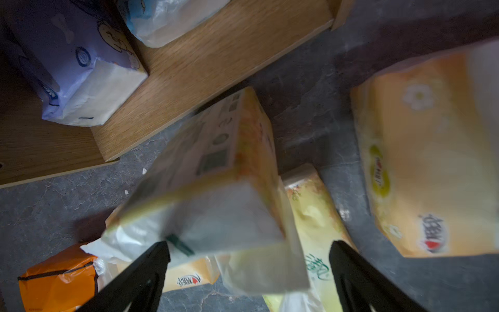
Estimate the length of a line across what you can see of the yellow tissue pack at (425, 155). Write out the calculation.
Physical span ~ 12.4 cm
Opposite edges: (425, 56), (425, 257)
Span in the image = 257 - 56 = 201 px
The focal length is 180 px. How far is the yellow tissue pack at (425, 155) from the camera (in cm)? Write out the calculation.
Depth = focal length * physical span / span in the image = 180 * 12.4 / 201 = 11.1 cm
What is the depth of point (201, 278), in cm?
17.3
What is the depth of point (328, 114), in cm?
17.1
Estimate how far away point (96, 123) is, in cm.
21.9
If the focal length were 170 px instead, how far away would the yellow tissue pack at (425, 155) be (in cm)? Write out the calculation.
Depth = focal length * physical span / span in the image = 170 * 12.4 / 201 = 10.5 cm
